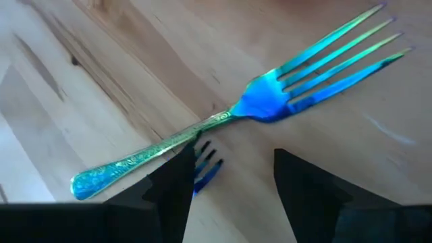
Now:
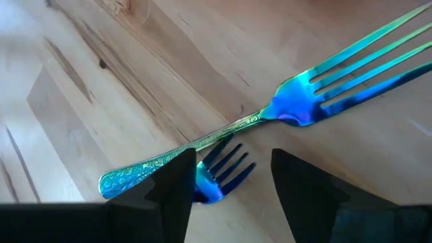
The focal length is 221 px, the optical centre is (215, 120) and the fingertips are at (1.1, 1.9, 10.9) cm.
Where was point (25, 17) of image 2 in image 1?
out of view
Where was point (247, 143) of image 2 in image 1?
[218, 140]
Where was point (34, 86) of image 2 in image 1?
[2, 83]
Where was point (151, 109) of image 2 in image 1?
[124, 106]
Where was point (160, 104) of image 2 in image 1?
[134, 101]
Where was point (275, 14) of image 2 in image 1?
[245, 13]
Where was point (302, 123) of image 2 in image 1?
[269, 120]
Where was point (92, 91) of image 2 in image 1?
[64, 89]
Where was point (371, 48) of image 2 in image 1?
[333, 46]
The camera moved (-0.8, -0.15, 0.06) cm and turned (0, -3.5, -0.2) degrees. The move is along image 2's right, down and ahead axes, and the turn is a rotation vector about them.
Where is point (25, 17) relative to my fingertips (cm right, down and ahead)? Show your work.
In image 1: out of view, so can't triangulate
Depth ≈ 22.6 cm
Right of the camera ≈ -19.6 cm
Down from the camera ≈ -10.6 cm
From the fingertips = (right, down, depth) - fingertips = (-19.6, -10.6, 22.6) - (1.1, 1.9, 10.9) = (-20.7, -12.5, 11.7) cm
Would the fingertips close on that exact spot? no
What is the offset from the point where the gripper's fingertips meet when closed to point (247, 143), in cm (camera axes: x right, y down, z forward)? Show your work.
In image 1: (218, 140)
Lens distortion: small
With the camera's turn undone = (218, 140) rotated by (0, 3.5, 0.2) degrees = (231, 140)
Disparity in x = 231 - 247 = -16 px
Pixels from centre = 231 - 215 = 16 px
Depth = (focal length × move right - pixels from centre × move ahead) / disparity = (221 × (-0.8) - 16 × 0.06) / (-16) = (-176.8 - 0.96) / (-16) = -177.76 / (-16) = 11.1 cm
Right of the camera = (x - centre x) × depth / focal length = (247 - 215) × 11.1 / 221 = 1.6 cm
Down from the camera = (y - centre y) × depth / focal length = (143 - 120) × 11.1 / 221 = 1.2 cm
From the fingertips = (right, down, depth) - fingertips = (1.6, 1.2, 11.1) - (1.1, 1.9, 10.9) = (0.5, -0.7, 0.2) cm
Would the fingertips close on that exact spot? yes
